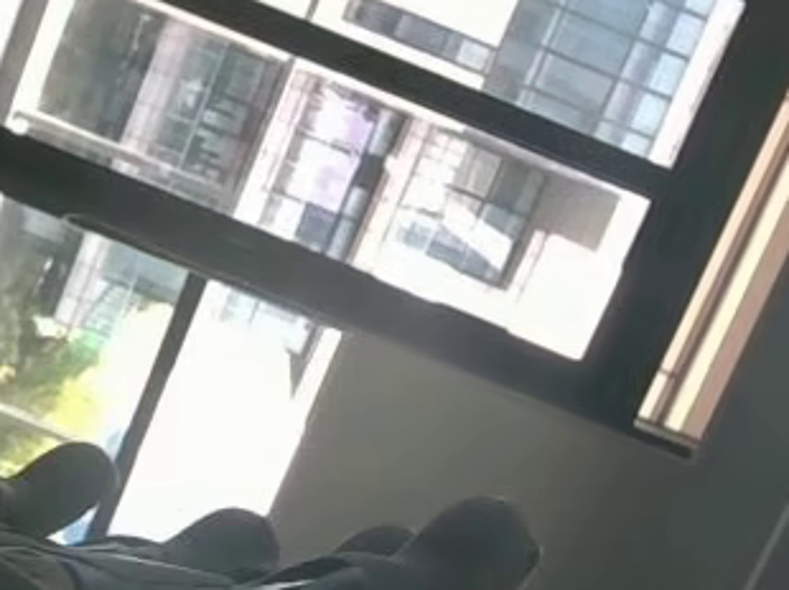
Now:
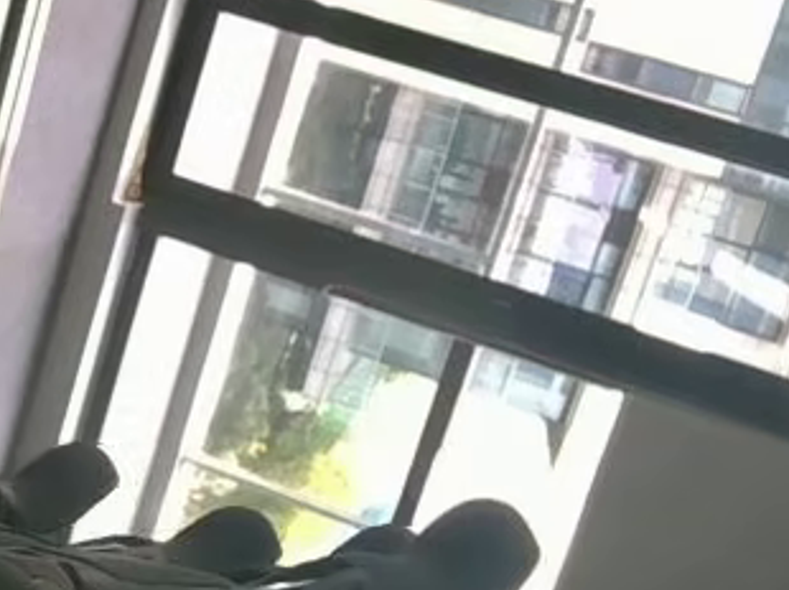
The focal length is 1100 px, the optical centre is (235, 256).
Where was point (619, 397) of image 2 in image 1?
[338, 337]
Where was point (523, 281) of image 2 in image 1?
[275, 219]
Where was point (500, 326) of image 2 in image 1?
[240, 265]
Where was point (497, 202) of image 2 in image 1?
[255, 141]
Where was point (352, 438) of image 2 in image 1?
[101, 365]
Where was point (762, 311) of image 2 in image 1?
[487, 260]
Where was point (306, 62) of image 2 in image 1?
out of view
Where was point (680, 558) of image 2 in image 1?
[385, 484]
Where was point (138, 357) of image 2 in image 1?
out of view
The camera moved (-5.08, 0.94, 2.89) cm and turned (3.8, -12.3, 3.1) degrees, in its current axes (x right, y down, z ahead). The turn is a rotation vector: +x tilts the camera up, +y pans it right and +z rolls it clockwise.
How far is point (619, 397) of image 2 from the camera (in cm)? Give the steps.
Same point in image 1: (338, 337)
Lens distortion: small
With the camera's turn undone = (338, 337) rotated by (-3.8, 12.3, -3.1) degrees = (593, 404)
Parallax in x = 593 - 619 = -26 px
Pixels from centre = 593 - 235 = 358 px
Depth = (focal length · move right - pixels from centre · move ahead) / parallax = (1100 · (-5.08) - 358 · 2.89) / (-26) = (-5588 - 1034.62) / (-26) = -6622.62 / (-26) = 254.7 cm
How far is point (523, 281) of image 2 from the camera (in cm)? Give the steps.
Same point in image 1: (275, 219)
Lens distortion: small
With the camera's turn undone = (275, 219) rotated by (-3.8, 12.3, -3.1) degrees = (517, 283)
Parallax in x = 517 - 523 = -6 px, too small to triangulate
Depth ≈ 264.7 cm
